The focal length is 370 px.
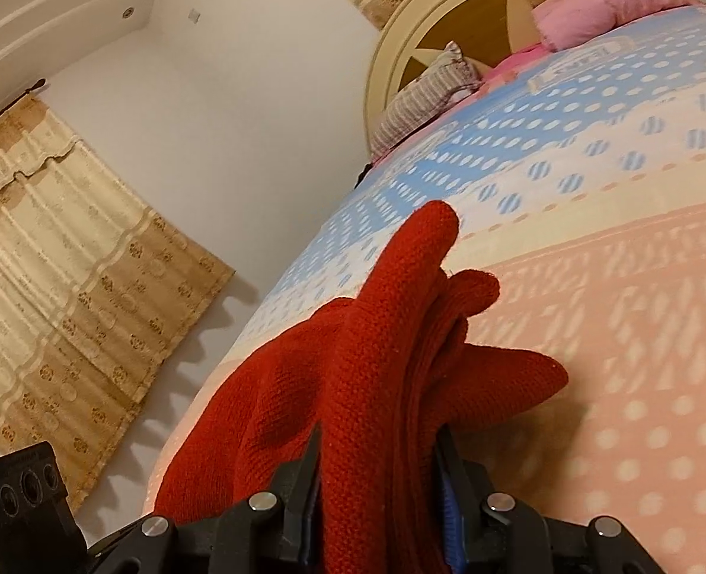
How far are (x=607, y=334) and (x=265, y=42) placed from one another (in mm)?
2362

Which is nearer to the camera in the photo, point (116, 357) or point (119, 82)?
point (116, 357)

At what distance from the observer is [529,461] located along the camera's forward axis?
145 mm

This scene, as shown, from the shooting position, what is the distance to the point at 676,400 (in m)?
0.11

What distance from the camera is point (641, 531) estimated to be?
0.260 feet

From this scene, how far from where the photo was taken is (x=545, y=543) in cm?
5.4

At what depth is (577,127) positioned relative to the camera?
38.7cm

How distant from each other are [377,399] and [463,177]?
20.94 inches

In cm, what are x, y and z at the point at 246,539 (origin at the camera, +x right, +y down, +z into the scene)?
(-2.4, 5.2, 6.1)

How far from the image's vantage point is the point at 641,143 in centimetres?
24.5

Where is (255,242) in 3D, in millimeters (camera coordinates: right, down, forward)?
(-569, -270, 2084)

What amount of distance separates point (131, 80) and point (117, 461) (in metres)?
2.27

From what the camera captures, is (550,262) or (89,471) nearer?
(550,262)

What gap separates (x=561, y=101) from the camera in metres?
0.49

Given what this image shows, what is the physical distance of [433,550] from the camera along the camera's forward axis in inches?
3.17

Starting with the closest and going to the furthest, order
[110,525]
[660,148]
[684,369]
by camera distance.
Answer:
[684,369] < [660,148] < [110,525]

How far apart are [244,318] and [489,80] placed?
165.3 cm

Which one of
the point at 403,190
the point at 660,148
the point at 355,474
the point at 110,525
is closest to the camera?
the point at 355,474

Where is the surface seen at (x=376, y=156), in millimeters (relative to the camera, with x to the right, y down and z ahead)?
(102, -613, 1635)

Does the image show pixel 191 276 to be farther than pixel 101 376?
Yes

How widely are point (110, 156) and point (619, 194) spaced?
7.424 feet

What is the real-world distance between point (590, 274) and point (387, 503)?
205mm

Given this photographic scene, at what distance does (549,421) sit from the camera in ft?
0.50
